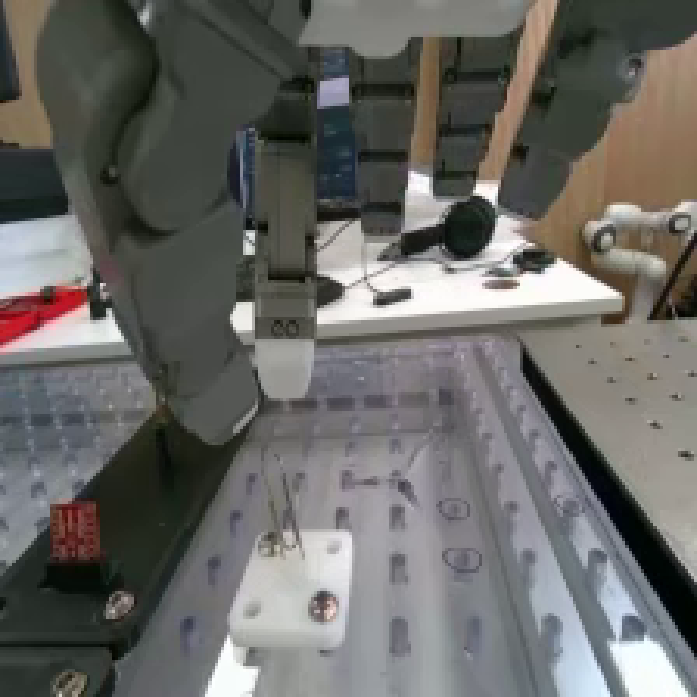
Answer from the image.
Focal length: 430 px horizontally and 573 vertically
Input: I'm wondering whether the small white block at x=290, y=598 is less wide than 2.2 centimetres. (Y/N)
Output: N.
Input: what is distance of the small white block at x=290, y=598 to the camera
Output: 14.9 centimetres.
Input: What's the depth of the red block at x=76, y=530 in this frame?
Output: 16.5 centimetres.
